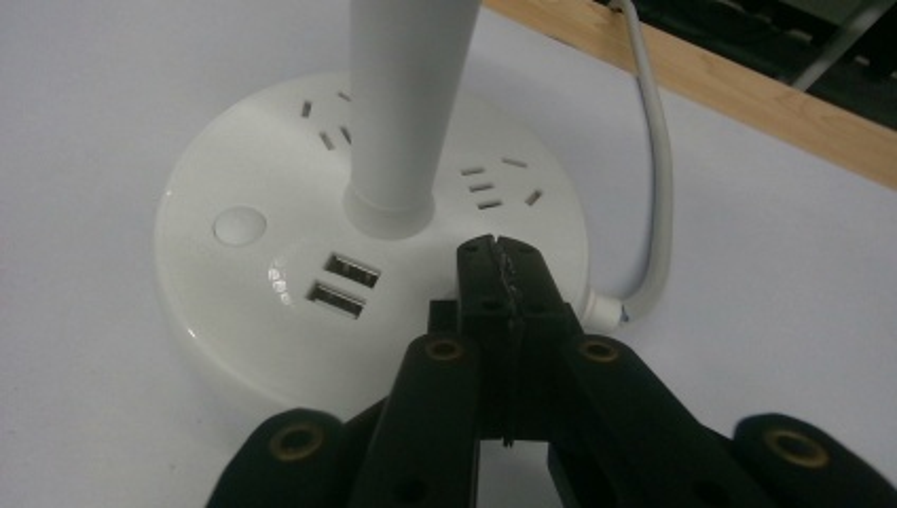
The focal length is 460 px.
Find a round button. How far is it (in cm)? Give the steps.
Pixel: (238, 225)
Edge pixels: (214, 234), (264, 217)
Apparent size = √((264 - 214)² + (234 - 217)²) = 53 px
True size ≈ 1.2 cm
Depth = focal length · true size / apparent size = 460 · 1.2 / 53 = 10.4 cm
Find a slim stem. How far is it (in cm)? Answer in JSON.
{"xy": [409, 104], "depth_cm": 7.8}
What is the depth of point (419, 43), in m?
0.077
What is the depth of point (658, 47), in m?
0.291
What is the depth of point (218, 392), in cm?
10.1
